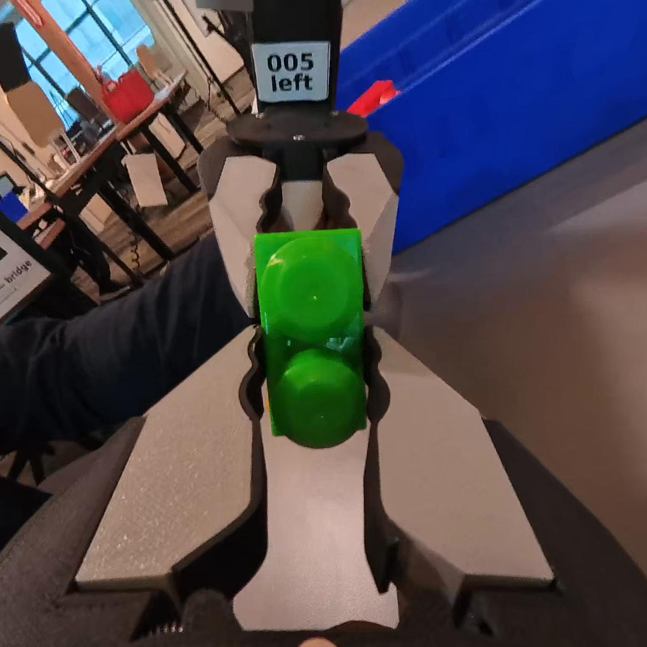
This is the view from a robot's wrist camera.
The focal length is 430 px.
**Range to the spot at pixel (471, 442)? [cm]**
Around 8.6 centimeters.

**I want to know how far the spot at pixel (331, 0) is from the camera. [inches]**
It's roughly 8.5 inches from the lens.

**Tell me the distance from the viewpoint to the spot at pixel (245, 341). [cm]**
Close to 12.0 centimeters.

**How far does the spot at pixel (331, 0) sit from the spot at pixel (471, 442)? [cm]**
It comes to 21.6 centimeters.

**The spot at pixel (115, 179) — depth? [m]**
Roughly 4.160 meters from the viewpoint.

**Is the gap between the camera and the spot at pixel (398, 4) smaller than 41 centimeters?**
nope

